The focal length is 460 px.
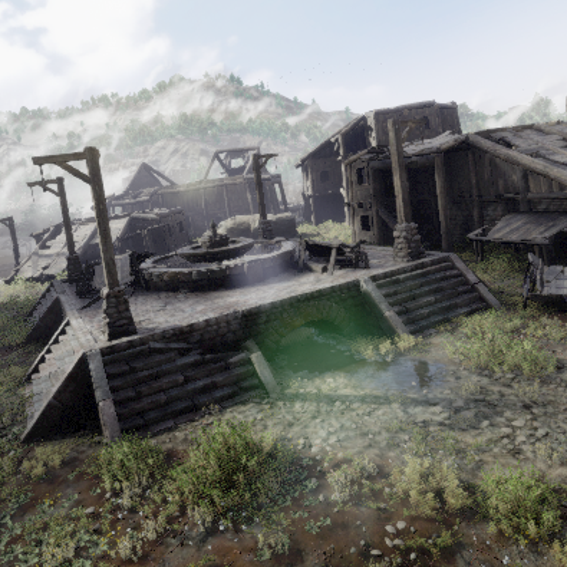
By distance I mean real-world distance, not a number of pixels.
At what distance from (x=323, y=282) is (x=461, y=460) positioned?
7172 mm

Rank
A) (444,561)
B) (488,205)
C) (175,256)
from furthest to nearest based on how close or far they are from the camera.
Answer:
(488,205) > (175,256) > (444,561)

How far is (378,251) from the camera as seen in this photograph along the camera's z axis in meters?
18.6

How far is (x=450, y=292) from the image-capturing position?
15189mm

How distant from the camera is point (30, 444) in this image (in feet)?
32.2

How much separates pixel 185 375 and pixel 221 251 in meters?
6.56

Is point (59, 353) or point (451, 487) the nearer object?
point (451, 487)

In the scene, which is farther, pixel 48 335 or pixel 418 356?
pixel 48 335

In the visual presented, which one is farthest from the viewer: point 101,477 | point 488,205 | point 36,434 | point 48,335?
point 488,205

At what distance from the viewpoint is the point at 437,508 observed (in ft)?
24.4

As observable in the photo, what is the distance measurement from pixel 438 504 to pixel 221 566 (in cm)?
320

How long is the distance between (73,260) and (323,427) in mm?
14725

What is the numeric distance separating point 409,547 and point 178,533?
319cm

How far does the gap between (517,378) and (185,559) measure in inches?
306

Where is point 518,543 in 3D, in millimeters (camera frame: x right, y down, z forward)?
(2940, 3257, 6906)

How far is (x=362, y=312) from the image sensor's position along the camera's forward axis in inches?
569

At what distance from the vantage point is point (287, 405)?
10534mm

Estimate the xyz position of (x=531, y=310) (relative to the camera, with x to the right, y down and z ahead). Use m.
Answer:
(7.19, 0.66, 14.93)

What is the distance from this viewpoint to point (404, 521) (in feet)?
23.8

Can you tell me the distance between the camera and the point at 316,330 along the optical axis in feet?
49.5

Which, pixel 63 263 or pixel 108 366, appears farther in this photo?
pixel 63 263

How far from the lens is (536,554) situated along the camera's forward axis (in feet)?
22.1

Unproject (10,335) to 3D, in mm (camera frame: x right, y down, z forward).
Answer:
(-10943, 2058, 17542)
